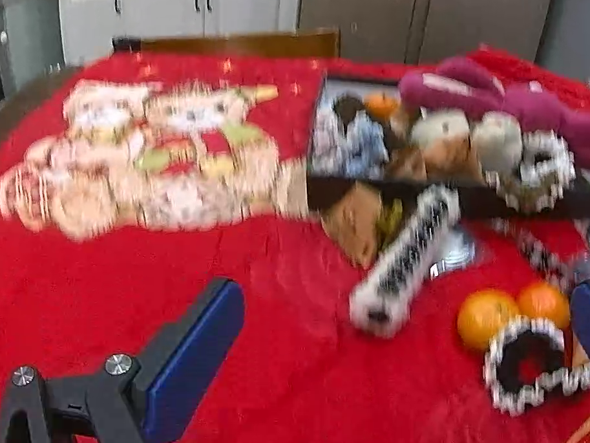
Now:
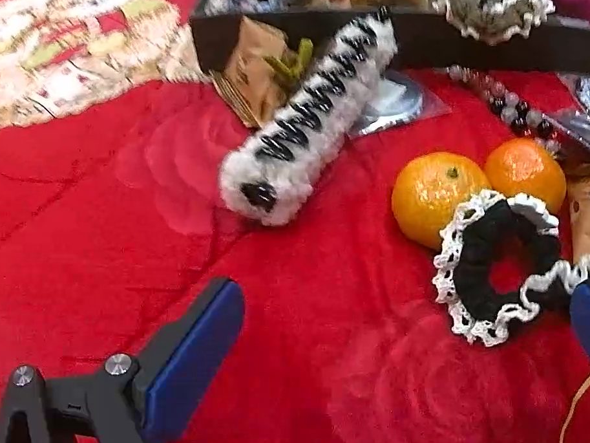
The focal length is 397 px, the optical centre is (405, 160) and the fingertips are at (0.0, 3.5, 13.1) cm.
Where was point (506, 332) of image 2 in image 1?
[523, 409]
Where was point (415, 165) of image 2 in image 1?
[472, 299]
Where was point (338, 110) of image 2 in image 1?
[423, 258]
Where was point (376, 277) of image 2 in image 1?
[446, 369]
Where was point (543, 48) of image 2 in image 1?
[564, 205]
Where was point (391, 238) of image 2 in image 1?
[456, 346]
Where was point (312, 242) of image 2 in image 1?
[406, 348]
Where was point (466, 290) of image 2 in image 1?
[503, 380]
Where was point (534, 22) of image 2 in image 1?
[559, 195]
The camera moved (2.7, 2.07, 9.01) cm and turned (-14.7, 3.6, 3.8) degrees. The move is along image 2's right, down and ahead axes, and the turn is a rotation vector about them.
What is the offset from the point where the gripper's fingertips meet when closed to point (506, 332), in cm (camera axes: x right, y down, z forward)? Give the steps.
Same point in image 1: (523, 409)
Lens distortion: too large to triangulate
Depth by eye ≈ 12.2 cm
Right of the camera ≈ 3.4 cm
Down from the camera ≈ 5.8 cm
Offset = (right, down, depth) - fingertips = (3.4, 5.8, 12.2) - (0.0, 3.5, 13.1) = (3.4, 2.3, -0.9) cm
Between the fingers? no
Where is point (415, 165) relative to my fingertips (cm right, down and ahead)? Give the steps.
Same point in image 1: (472, 299)
Lens distortion: too large to triangulate
Depth by eye ≈ 15.4 cm
Right of the camera = (x - centre x) × depth / focal length = (415 - 405) × 15.4 / 397 = 0.4 cm
Down from the camera = (y - centre y) × depth / focal length = (165 - 160) × 15.4 / 397 = 0.2 cm
Offset = (right, down, depth) - fingertips = (0.4, 0.2, 15.4) - (0.0, 3.5, 13.1) = (0.4, -3.3, 2.3) cm
Between the fingers? no
